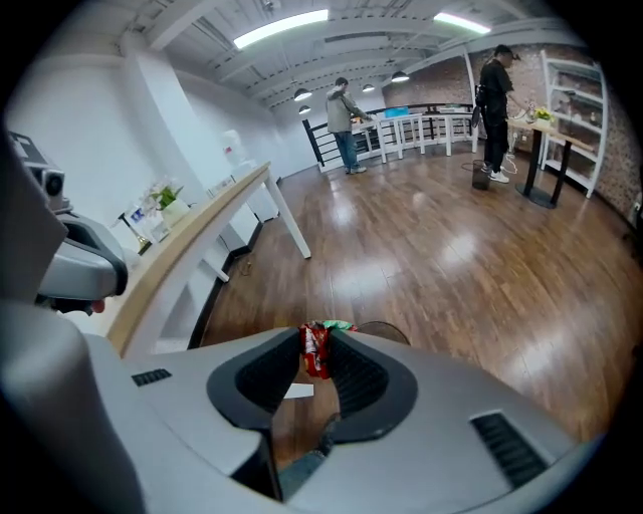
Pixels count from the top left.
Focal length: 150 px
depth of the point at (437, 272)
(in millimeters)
734 millimeters

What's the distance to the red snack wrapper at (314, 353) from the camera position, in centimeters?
9.7 centimeters

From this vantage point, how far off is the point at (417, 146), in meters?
2.600 meters

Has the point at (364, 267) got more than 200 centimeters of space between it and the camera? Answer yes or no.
no

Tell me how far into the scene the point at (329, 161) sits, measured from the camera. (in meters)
3.093 meters

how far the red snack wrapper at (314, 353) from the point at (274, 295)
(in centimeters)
103.9 centimeters

